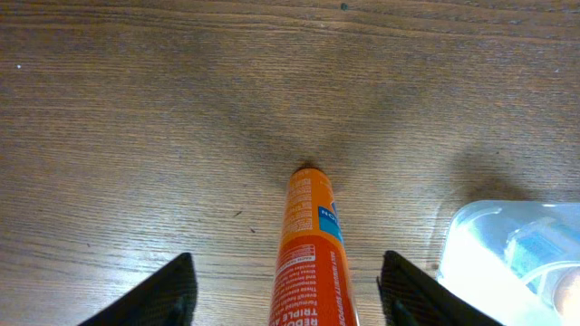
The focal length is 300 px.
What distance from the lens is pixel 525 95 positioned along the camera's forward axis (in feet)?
0.53

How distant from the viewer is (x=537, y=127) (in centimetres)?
16.6

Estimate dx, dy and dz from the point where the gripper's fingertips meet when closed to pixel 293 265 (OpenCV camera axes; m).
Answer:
(0.002, 0.000, 0.002)

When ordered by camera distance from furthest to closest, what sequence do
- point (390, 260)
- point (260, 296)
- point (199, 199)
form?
point (260, 296), point (199, 199), point (390, 260)

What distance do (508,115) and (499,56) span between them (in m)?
0.03

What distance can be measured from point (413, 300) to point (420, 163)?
12.1cm

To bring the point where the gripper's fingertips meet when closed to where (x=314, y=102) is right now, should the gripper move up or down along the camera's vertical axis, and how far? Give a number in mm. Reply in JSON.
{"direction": "up", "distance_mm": 69}

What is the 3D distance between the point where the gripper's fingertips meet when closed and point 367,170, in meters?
0.10

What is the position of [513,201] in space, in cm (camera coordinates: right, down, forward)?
(13.6, 2.3, 17.9)

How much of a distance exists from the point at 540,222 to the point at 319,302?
170 millimetres

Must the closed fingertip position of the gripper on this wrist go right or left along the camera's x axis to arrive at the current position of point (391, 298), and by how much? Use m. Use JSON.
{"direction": "right", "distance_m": 0.030}

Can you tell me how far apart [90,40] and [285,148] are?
0.13 meters

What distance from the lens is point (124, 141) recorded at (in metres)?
0.18

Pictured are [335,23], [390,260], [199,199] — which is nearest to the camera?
[390,260]

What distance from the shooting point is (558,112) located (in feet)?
0.53

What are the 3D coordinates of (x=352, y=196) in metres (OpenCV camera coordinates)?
(0.039, 0.021, 0.186)

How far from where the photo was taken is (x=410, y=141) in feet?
0.57

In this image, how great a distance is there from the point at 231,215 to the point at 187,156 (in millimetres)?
48

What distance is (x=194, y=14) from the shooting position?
0.16m

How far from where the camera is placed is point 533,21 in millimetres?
150

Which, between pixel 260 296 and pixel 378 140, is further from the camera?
pixel 260 296

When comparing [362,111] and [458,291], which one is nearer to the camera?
[362,111]

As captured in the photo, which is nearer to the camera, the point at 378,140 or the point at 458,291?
the point at 378,140

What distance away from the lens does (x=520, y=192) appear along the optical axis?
178 mm

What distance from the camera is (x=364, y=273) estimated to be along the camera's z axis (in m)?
0.20

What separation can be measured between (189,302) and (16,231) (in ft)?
0.67

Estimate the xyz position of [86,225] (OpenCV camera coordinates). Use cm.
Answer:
(-14.4, 4.4, 20.5)
